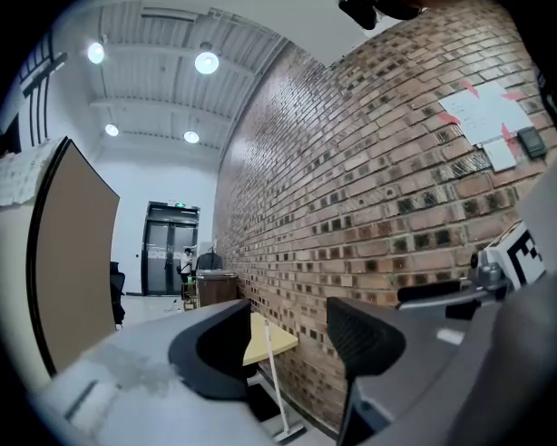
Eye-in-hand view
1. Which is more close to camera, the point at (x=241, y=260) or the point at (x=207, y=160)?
the point at (x=241, y=260)
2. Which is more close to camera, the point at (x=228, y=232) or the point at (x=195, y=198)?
the point at (x=228, y=232)
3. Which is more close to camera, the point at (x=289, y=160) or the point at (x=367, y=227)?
the point at (x=367, y=227)
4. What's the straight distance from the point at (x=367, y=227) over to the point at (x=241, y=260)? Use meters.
approximately 1.44 m
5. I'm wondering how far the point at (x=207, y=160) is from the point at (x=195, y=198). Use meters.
approximately 1.74 m
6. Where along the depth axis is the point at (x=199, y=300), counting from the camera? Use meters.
approximately 1.15 m
